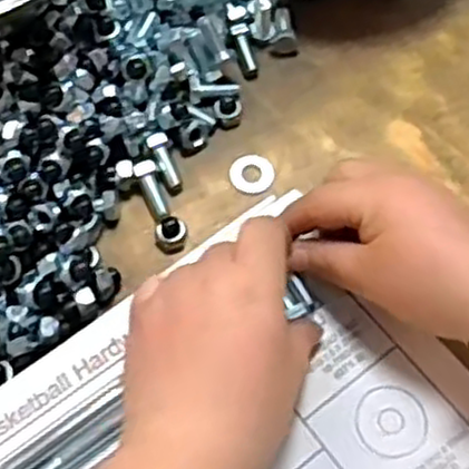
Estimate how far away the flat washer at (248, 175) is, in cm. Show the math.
Edges: (228, 174), (275, 174)
Actual size ≈ 2.7 cm
Apparent size = 275 − 228 = 47 px
Focal length ≈ 820 px
Depth = focal length × actual size ÷ apparent size = 820 × 2.7 ÷ 47 = 47.1 cm
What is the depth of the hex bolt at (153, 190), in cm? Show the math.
Edges: (140, 160), (164, 219)
Actual size ≈ 3.5 cm
Apparent size = √((164 − 140)² + (219 − 160)²) = 64 px
Depth = focal length × actual size ÷ apparent size = 820 × 3.5 ÷ 64 = 44.8 cm
